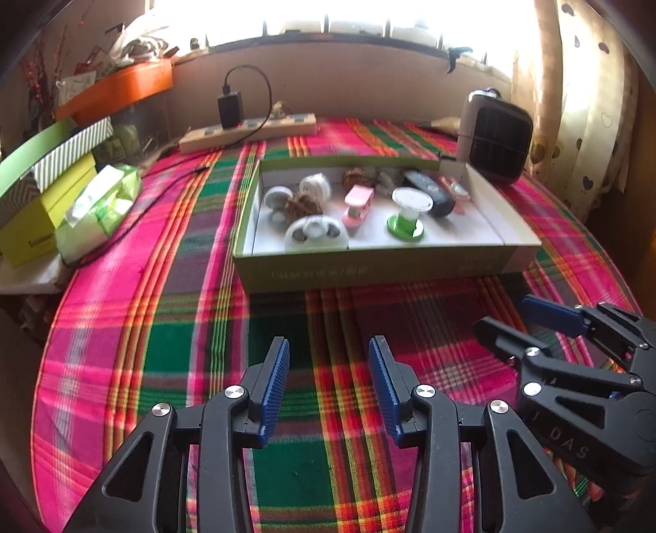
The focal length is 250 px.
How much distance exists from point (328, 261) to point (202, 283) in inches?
3.89

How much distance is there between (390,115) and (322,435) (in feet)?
2.083

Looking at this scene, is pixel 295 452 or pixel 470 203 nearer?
pixel 295 452

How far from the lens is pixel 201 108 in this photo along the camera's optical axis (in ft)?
1.442

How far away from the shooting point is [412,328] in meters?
0.150

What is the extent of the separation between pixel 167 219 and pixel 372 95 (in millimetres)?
516

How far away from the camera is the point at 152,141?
1.290 feet

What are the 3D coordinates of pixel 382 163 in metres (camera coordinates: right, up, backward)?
(0.058, 0.122, -0.244)

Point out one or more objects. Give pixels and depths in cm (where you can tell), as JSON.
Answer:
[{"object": "tissue pack", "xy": [99, 209]}, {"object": "pink clip", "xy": [358, 203], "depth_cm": 19.1}, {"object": "shallow green-and-white box", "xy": [369, 269], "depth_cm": 15.0}, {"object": "green-based spool", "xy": [406, 211], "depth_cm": 19.0}, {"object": "white round fan toy", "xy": [316, 234], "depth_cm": 17.3}, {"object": "walnut", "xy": [304, 205], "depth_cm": 19.2}]

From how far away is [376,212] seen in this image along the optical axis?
0.744 feet

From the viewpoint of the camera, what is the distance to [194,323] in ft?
0.490

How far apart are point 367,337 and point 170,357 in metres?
0.125

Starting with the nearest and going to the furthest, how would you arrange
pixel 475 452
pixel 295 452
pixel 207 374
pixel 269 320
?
1. pixel 475 452
2. pixel 295 452
3. pixel 207 374
4. pixel 269 320

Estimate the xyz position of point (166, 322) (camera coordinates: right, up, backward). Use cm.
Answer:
(-11.2, -3.1, -14.8)

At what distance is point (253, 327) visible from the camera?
0.150 metres

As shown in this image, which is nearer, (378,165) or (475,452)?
(475,452)

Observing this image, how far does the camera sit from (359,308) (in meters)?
0.160

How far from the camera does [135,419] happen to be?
10.1cm
